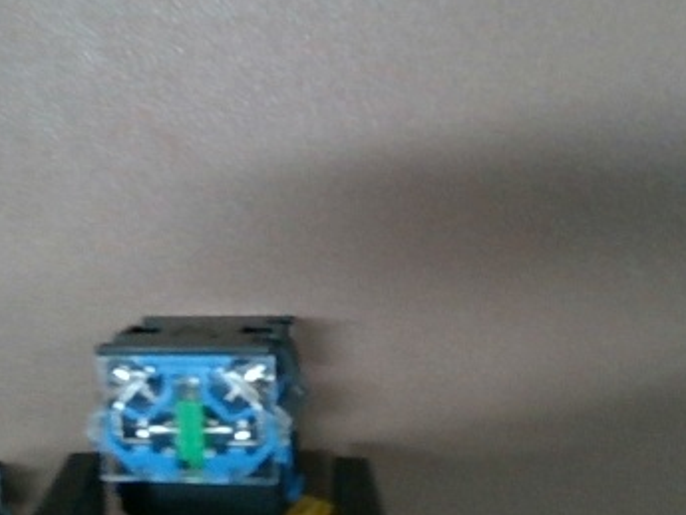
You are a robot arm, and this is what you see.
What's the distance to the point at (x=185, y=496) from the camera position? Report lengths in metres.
0.138m
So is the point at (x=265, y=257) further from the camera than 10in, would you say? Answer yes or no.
no
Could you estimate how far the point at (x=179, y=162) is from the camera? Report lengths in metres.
0.155m
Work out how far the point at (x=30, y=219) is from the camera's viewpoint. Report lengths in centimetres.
16.0cm
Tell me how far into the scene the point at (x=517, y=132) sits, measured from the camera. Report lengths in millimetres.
149mm
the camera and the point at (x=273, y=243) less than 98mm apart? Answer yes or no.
no
